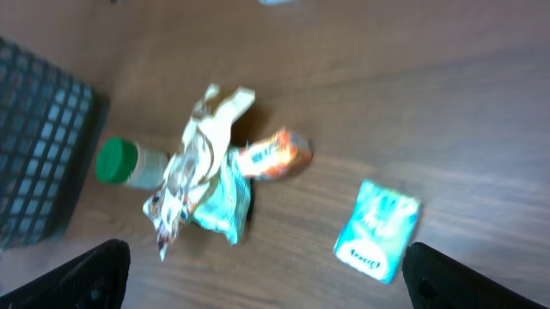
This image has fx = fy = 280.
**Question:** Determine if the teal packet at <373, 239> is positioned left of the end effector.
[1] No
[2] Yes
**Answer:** [1]

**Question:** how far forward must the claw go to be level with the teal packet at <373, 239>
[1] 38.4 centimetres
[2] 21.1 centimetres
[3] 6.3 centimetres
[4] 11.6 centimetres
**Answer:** [4]

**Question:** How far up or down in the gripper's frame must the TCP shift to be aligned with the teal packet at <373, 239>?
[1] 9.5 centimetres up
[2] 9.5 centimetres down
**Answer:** [2]

